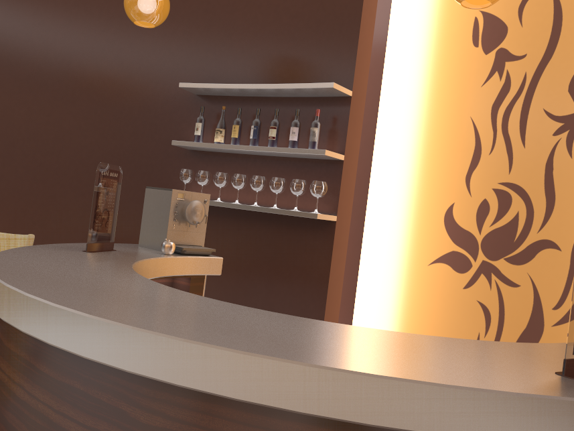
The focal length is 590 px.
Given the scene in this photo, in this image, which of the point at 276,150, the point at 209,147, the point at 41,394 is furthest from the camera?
the point at 209,147

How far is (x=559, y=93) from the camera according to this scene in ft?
12.7

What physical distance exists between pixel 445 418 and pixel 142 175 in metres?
4.08

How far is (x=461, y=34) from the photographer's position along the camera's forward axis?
4415 millimetres

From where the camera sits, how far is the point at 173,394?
4.27 ft

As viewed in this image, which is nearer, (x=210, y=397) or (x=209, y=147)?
(x=210, y=397)

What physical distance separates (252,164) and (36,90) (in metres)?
2.14

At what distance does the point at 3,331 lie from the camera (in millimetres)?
1770

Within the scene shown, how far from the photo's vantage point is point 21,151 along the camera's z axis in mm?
5123

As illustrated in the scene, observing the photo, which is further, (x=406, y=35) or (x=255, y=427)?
(x=406, y=35)

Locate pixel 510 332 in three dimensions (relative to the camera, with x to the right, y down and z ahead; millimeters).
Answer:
(1476, 769, 3975)

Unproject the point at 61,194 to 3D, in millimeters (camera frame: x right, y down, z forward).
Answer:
(-1940, -178, 5056)

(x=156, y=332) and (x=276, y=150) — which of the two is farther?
(x=276, y=150)

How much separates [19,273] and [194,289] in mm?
1458

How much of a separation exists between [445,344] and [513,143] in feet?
9.39

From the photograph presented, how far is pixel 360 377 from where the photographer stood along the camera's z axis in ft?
3.79

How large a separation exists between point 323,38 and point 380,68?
1.48m

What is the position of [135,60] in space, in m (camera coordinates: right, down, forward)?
(-1.27, -1.30, 4.93)

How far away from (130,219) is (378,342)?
376 centimetres

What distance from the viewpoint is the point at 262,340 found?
1.33m

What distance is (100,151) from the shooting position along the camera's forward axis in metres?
4.99

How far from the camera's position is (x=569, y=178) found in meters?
3.79

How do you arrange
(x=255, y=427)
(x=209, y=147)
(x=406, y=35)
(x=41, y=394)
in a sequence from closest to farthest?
1. (x=255, y=427)
2. (x=41, y=394)
3. (x=209, y=147)
4. (x=406, y=35)
